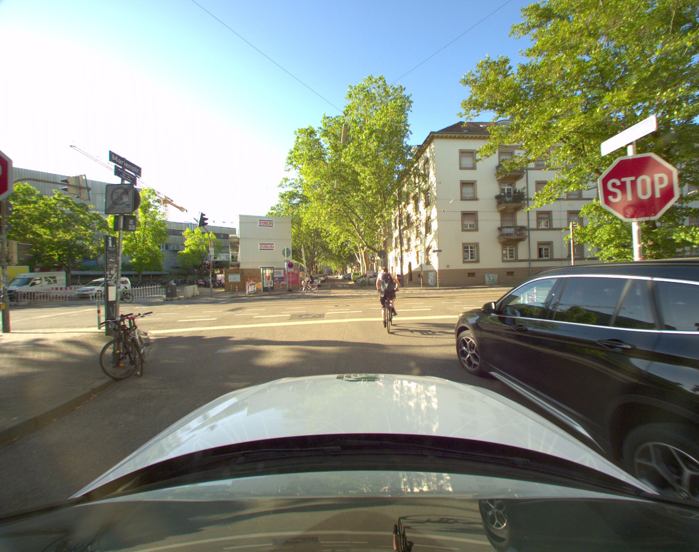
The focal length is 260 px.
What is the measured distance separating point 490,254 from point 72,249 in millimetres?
42500

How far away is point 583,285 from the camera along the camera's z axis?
2269mm

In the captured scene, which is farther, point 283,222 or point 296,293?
point 283,222

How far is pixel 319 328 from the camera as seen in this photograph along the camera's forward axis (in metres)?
7.73

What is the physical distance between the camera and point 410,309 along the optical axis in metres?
11.3

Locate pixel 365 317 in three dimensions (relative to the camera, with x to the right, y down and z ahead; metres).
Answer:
(0.40, 1.54, 9.44)

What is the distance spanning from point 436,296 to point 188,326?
1372cm

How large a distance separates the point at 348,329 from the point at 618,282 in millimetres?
5964

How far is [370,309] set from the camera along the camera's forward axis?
11610 millimetres

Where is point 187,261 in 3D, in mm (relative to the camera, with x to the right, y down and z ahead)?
(-30346, -2285, 47675)

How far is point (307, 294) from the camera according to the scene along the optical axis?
23.3m

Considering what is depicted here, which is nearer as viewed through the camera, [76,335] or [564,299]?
[564,299]

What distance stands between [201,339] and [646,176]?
30.8ft

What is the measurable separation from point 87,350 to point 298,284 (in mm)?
25096

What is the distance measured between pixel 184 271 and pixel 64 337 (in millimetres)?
62570

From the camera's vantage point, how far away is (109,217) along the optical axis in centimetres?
511

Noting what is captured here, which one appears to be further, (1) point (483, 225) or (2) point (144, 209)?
(1) point (483, 225)

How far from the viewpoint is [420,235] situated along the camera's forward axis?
32.1 meters

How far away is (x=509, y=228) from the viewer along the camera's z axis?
27.2 m

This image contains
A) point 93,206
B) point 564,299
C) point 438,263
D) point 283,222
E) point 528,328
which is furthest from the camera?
point 283,222

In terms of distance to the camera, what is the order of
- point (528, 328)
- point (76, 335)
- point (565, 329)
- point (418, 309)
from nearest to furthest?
point (565, 329), point (528, 328), point (76, 335), point (418, 309)

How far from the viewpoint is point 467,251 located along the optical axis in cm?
3105

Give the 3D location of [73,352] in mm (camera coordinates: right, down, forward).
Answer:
(-6240, 1710, 5811)
